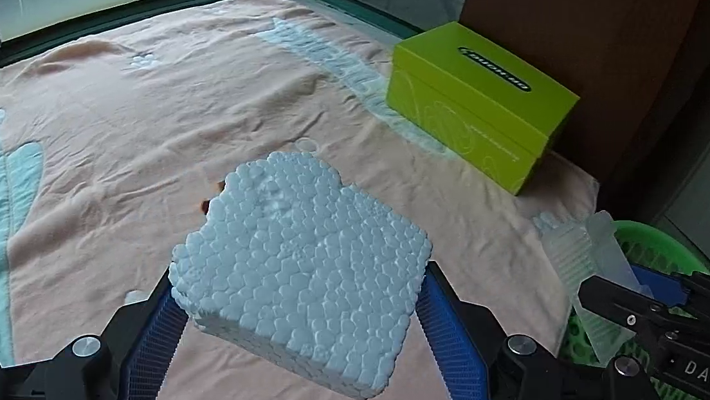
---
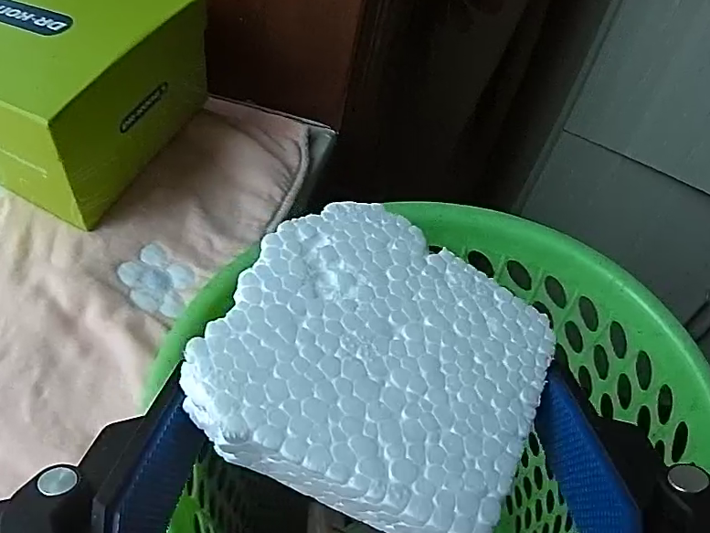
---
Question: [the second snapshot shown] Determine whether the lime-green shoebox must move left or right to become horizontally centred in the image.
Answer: Right

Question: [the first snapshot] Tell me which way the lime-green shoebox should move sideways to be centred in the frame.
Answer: Left

